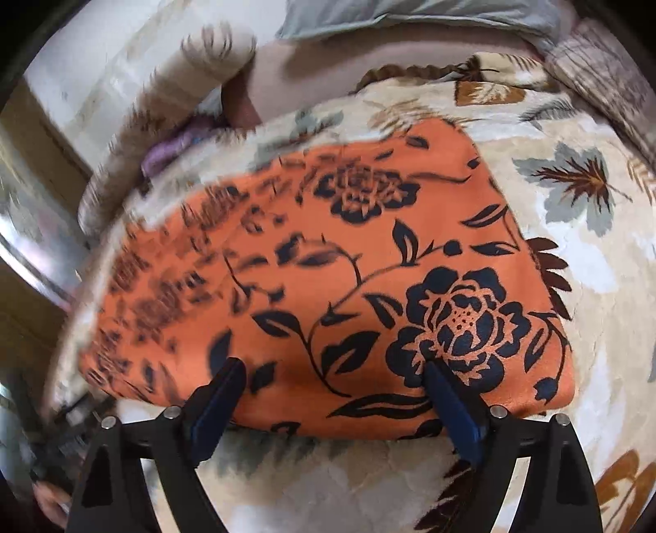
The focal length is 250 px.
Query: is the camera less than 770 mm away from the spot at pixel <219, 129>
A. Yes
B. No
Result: A
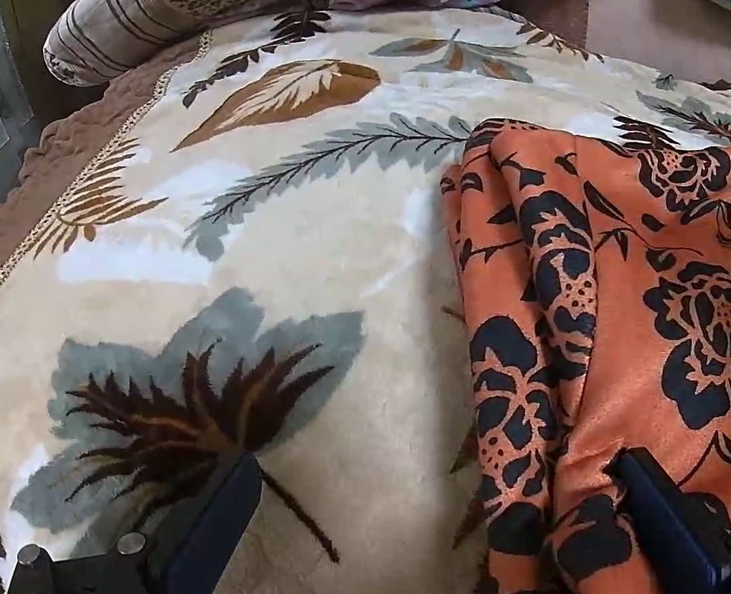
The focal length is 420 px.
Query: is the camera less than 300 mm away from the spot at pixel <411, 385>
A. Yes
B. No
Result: A
